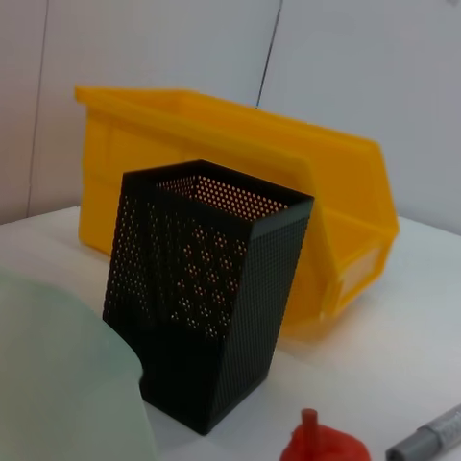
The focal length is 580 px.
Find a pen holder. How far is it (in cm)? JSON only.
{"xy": [205, 289], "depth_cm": 25.4}
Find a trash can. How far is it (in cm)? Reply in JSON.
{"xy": [277, 173], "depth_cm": 33.8}
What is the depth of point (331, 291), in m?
0.337
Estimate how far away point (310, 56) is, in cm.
74.0
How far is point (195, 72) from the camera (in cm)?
63.8
